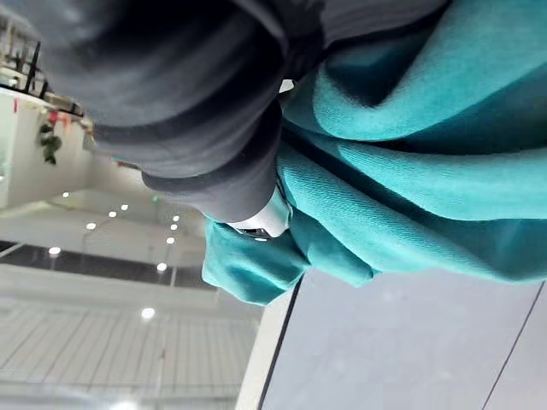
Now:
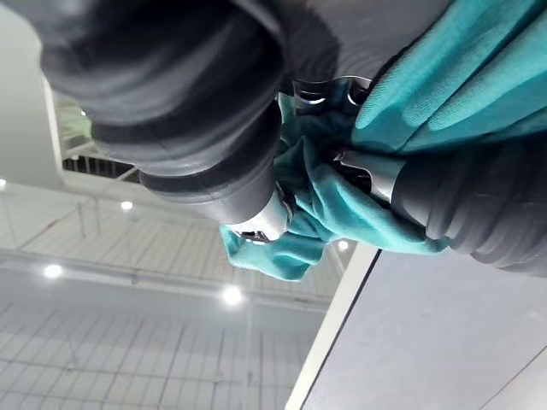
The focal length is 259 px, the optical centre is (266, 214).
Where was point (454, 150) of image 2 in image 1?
moved
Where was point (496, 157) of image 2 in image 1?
moved
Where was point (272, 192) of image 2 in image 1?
on the gripper
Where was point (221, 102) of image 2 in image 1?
on the gripper
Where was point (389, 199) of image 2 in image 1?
moved
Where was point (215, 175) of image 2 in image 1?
on the gripper
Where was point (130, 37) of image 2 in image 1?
on the gripper
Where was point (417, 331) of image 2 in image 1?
out of view
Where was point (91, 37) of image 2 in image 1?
on the gripper
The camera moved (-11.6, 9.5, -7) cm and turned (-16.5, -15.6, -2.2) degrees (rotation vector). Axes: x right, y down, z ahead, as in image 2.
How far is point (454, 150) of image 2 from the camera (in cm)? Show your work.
Same point in image 1: it moved, so can't triangulate
Estimated depth ≈ 8.3 cm
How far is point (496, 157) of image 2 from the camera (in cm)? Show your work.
Same point in image 1: it moved, so can't triangulate
Estimated depth ≈ 7.8 cm
